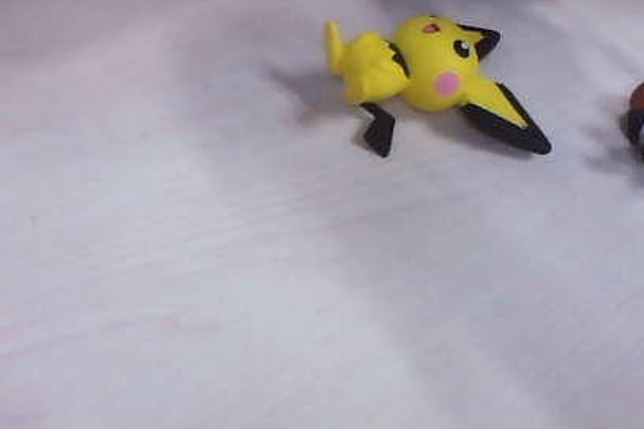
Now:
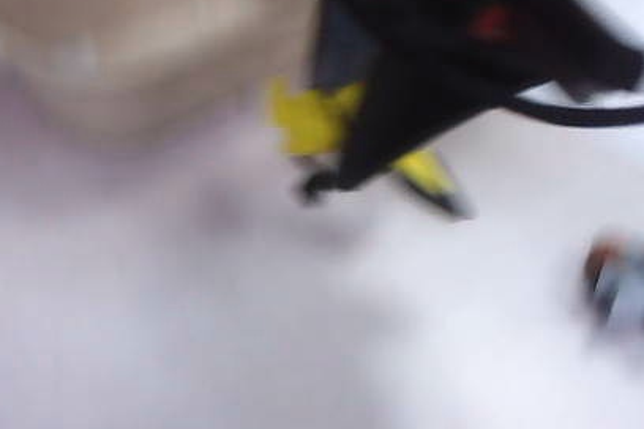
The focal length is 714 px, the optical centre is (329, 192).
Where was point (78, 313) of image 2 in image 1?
[58, 167]
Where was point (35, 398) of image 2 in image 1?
[15, 258]
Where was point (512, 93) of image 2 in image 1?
moved
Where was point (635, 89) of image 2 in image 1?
moved
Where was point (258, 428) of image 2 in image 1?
[265, 285]
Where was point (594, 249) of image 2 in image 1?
[640, 86]
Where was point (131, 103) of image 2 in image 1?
out of view
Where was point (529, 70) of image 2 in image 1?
moved
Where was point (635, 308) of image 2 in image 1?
out of view
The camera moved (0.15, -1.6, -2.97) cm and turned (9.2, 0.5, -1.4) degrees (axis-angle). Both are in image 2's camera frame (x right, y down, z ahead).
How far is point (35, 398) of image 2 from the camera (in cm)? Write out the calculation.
Match in image 1: (15, 258)
Lens distortion: small
With the camera's turn undone = (15, 258) rotated by (-9.2, -0.5, 1.4) degrees = (-4, 369)
Parallax in x = -4 - 35 = -39 px
Pixels from centre = -4 - 329 = -333 px
Depth = (focal length * move right - pixels from centre * move ahead) / parallax = (714 * 0.15 - (-333) * (-2.97)) / (-39) = (107.1 - 989.01) / (-39) = -881.91 / (-39) = 22.6 cm
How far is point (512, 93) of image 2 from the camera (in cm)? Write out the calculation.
Match in image 1: it moved, so can't triangulate
Depth ≈ 17.7 cm
